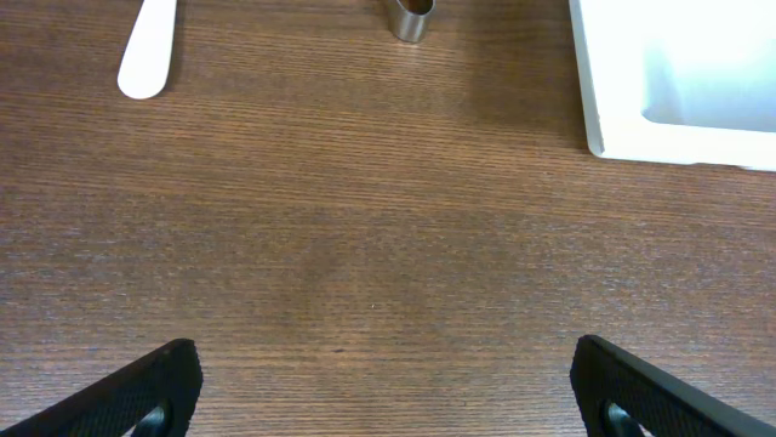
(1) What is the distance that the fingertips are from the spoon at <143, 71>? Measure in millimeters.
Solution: Estimated at 187 millimeters.
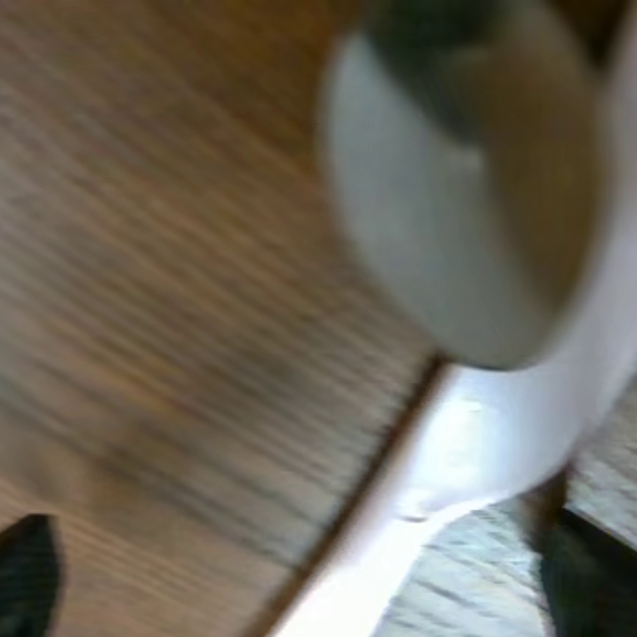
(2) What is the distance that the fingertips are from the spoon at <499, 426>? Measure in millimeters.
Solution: Estimated at 37 millimeters.
